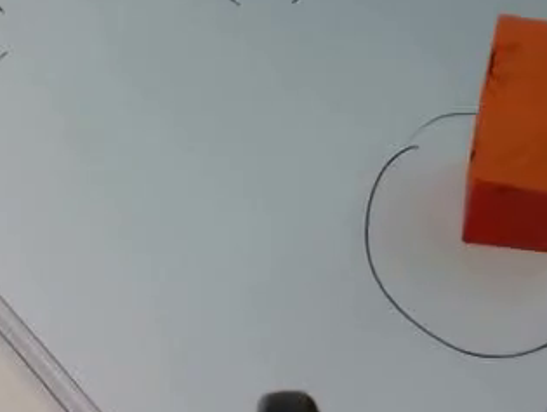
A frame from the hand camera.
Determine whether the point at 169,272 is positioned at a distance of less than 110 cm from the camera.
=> yep
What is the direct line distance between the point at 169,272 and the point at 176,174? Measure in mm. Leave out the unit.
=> 57
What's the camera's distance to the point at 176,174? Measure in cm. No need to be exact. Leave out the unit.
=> 53
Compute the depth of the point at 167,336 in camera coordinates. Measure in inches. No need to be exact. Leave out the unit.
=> 19
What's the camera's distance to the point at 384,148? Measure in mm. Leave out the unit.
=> 529
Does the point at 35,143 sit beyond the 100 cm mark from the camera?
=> nope
